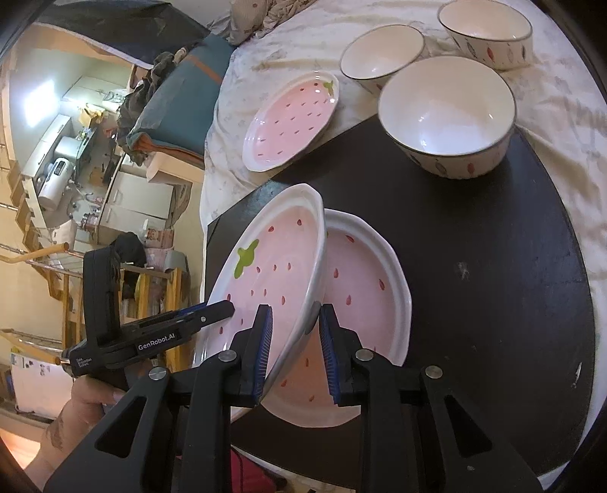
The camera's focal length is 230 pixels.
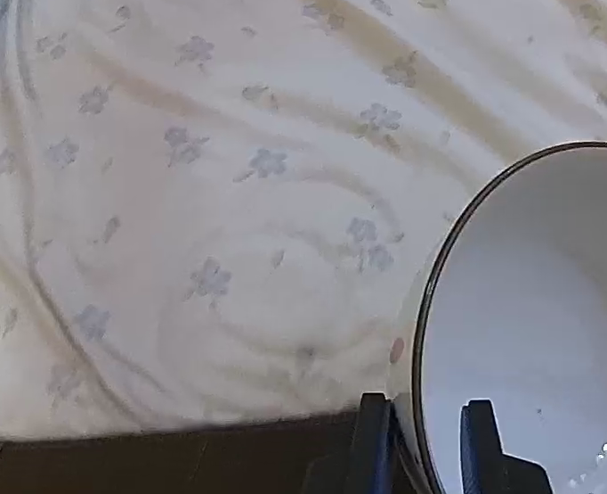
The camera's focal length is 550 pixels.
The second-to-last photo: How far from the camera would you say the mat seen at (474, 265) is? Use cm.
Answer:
roughly 13.3 cm
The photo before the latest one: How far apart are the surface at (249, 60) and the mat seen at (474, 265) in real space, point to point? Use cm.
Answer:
roughly 84.6 cm
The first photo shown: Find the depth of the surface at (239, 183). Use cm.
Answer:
roughly 38.8 cm
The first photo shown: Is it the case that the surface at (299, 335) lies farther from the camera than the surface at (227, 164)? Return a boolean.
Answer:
false
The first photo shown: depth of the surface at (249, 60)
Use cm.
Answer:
roughly 58.6 cm
